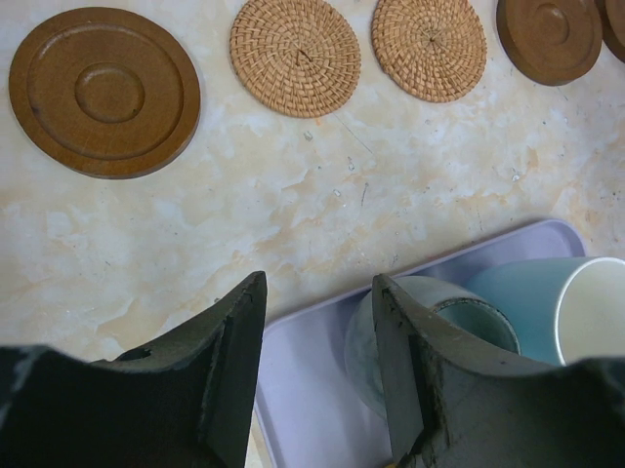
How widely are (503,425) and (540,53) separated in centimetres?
38.5

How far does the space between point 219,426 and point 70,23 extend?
26.6cm

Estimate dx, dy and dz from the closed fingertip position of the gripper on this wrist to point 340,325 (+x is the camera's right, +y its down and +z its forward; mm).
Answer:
(16, 47, 128)

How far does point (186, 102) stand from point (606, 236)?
0.387 meters

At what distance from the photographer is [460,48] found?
319mm

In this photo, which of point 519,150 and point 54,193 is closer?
point 54,193

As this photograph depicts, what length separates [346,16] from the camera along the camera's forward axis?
0.978ft

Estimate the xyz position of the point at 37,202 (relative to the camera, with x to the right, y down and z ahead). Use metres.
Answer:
(-0.172, -0.020, 0.232)

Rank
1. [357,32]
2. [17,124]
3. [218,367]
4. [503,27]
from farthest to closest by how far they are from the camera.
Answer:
[503,27]
[357,32]
[17,124]
[218,367]

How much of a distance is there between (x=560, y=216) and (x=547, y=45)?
156mm

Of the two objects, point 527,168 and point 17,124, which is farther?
point 527,168

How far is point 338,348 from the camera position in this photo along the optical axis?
0.907 ft

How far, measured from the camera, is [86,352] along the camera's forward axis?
23.5 centimetres

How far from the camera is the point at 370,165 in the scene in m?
0.295

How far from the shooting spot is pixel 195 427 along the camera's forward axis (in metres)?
0.068

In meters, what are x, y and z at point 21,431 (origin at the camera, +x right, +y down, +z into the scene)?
(-0.026, 0.018, 0.034)

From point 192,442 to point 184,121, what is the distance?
0.224m

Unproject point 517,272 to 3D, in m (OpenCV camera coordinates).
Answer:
(0.133, 0.025, 0.253)

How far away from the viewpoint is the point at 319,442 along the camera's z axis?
26.8cm

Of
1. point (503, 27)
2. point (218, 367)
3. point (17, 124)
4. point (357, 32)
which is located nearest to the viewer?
point (218, 367)

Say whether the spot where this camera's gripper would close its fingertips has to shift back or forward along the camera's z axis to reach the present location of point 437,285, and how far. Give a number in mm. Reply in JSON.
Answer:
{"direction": "forward", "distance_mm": 79}

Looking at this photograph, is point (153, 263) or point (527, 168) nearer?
point (153, 263)

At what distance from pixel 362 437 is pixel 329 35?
0.988ft

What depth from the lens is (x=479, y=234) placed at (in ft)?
1.046

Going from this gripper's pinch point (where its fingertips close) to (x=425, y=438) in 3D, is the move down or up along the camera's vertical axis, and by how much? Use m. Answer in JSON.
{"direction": "down", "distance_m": 0.021}

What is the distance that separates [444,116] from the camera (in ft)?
1.039

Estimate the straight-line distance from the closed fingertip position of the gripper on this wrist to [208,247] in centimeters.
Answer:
13.3
